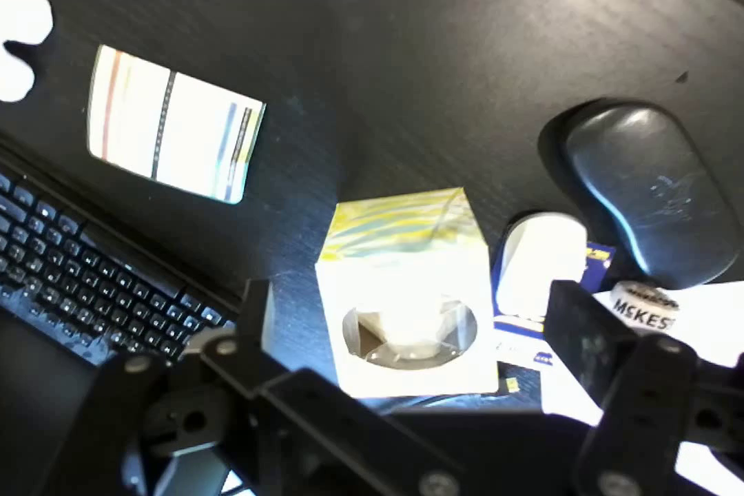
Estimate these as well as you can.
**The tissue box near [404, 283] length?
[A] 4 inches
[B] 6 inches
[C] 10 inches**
[B]

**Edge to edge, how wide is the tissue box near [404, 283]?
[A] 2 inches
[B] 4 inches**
[B]

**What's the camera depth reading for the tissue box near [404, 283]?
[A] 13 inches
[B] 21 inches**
[A]

